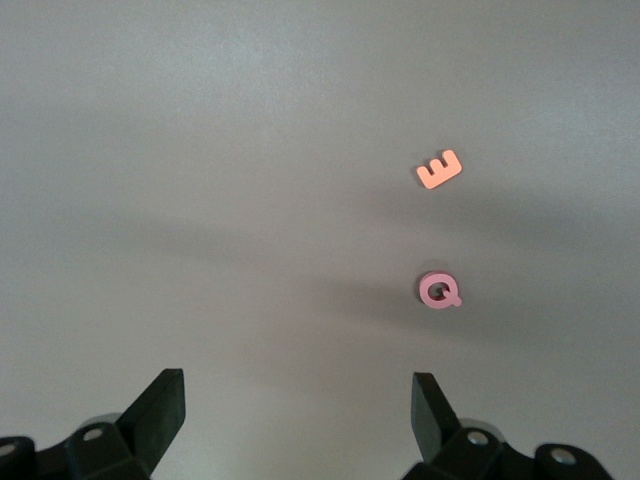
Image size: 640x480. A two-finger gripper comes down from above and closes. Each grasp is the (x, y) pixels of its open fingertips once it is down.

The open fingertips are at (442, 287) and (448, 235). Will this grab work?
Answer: No

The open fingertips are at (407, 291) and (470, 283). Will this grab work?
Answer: Yes

